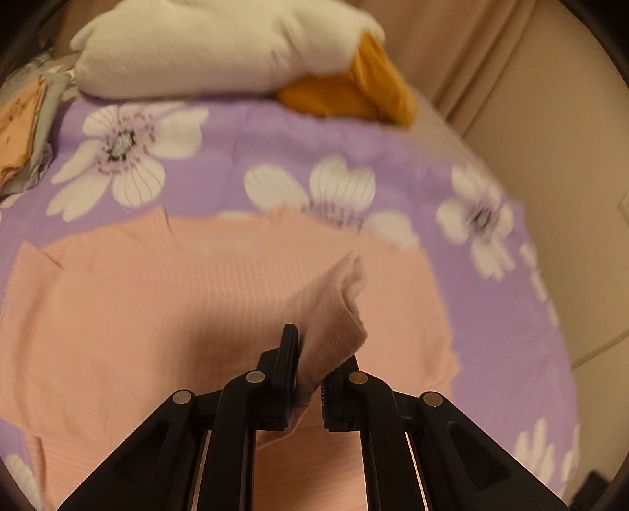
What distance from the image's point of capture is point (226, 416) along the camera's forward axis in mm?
59

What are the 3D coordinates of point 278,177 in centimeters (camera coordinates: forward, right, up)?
(24.9, -3.9, 10.1)

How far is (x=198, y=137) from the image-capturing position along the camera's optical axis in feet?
0.728

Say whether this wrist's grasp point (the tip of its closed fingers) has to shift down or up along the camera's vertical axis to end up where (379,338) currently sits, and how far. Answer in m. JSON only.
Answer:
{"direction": "down", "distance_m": 0.021}

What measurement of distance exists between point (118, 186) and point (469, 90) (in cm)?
136.8

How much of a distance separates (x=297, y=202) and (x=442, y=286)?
0.181m

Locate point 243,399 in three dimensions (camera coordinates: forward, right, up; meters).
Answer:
(0.068, -0.023, -0.041)

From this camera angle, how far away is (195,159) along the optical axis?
226 mm

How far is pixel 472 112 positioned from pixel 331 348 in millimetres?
1341

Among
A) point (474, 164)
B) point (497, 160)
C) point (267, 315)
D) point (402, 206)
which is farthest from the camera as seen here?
point (497, 160)

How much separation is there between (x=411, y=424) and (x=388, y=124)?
14.11 inches

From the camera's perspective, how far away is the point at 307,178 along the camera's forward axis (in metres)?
0.262

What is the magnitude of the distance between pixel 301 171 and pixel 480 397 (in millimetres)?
316

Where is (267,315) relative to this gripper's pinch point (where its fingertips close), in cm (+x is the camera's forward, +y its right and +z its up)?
(4.0, -3.3, 0.2)

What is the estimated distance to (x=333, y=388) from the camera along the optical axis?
7.9 centimetres

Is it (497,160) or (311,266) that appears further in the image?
(497,160)

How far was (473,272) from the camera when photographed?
10.98 inches

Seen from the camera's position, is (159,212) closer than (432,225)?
Yes

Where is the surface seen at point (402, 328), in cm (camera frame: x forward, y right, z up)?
(19.8, 7.8, -5.1)

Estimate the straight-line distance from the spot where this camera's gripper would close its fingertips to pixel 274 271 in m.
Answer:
0.076

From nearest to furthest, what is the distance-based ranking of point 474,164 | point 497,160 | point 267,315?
point 267,315 → point 474,164 → point 497,160

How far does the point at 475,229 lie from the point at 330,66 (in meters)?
0.327

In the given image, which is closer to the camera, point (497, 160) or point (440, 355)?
point (440, 355)

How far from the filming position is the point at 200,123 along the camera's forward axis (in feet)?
0.710

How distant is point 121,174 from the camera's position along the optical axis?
192mm

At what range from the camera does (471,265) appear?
28.6 cm

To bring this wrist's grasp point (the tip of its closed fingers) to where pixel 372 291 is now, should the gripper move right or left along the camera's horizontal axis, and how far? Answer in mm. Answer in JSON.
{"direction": "right", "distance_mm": 52}
